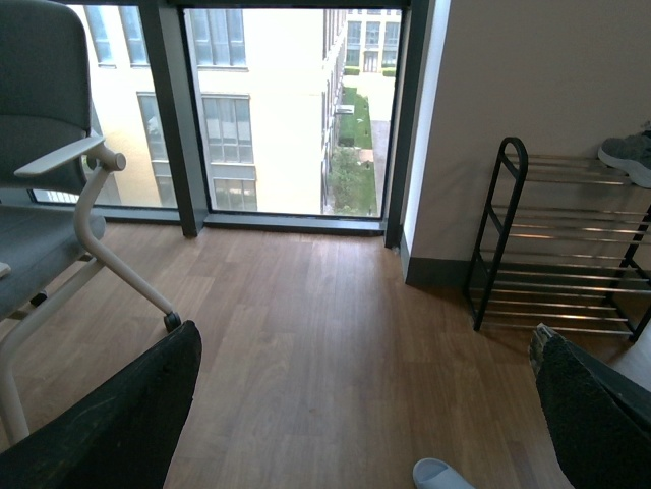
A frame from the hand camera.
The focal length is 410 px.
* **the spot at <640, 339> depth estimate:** 101 cm
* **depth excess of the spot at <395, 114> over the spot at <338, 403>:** 52 cm
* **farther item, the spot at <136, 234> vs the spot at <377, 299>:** The spot at <136, 234>
